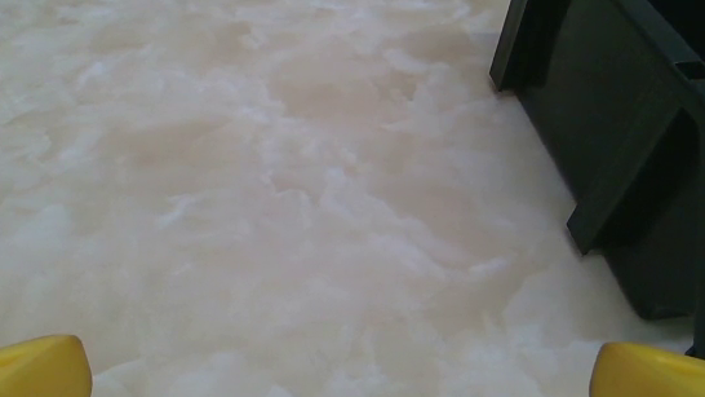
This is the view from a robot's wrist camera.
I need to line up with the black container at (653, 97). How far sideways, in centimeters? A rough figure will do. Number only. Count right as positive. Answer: 8
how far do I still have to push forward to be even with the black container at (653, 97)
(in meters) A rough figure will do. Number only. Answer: 0.06
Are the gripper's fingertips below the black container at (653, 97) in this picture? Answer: yes
